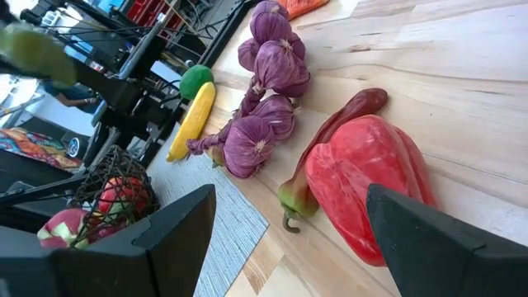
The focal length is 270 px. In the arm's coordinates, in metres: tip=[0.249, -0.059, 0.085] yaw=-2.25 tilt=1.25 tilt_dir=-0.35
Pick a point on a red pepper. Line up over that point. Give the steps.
Red pepper: pixel (363, 177)
Spot straight below the gripper: (353, 230)
Offset right in the picture ≈ 0.016 m
Offset up in the picture ≈ 0.020 m
Picture right, in the arm's axes = (cos(yaw), sin(yaw)) = (cos(-2.25), sin(-2.25)) = (-0.628, -0.778)
Picture up, in the arm's axes = (-sin(yaw), cos(yaw)) = (0.778, -0.628)
Move = offset right × picture right + offset up × picture up = 0.016 × (-0.628, -0.778) + 0.020 × (0.778, -0.628) = (0.006, -0.025) m
Goal = tip + move = (0.249, -0.059) + (0.006, -0.025) = (0.255, -0.084) m
Distance to move = √(0.006² + (-0.025)²) = 0.026 m
Already lined up (within 0.02 m)? 0.026 ≥ 0.02, so no
